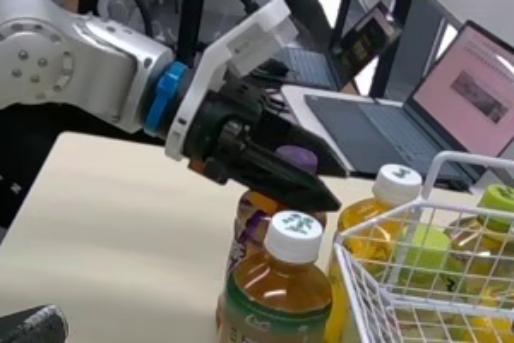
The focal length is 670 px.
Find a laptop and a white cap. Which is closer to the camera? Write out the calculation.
Laptop: at (484, 90), depth ≈ 122.8 cm
White cap: at (293, 242), depth ≈ 35.5 cm
Comparison: 35.5 < 122.8
Closer to the camera: white cap
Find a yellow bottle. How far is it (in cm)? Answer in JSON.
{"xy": [396, 187], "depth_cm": 42.3}
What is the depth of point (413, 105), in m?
1.377
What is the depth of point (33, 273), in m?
0.517
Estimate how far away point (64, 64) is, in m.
0.404
